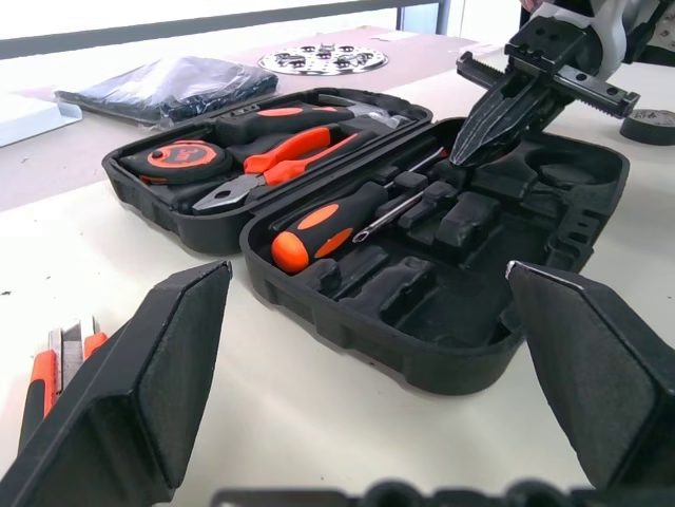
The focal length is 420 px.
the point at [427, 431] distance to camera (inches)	6
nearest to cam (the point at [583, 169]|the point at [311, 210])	point at [311, 210]
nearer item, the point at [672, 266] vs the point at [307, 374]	point at [307, 374]
